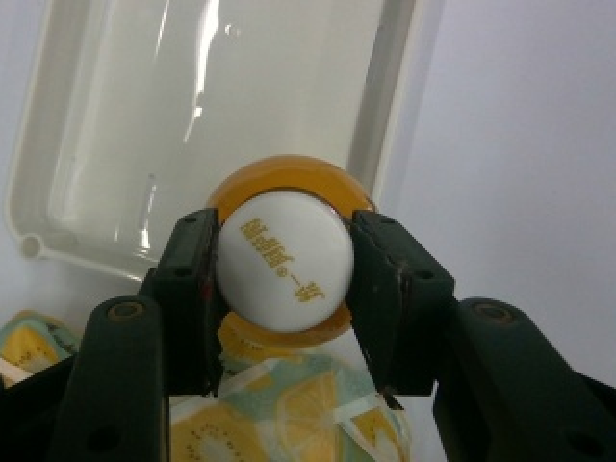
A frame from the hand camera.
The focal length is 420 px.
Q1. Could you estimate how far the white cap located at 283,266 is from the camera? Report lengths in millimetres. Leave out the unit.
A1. 94

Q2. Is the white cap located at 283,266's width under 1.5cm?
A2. Nope.

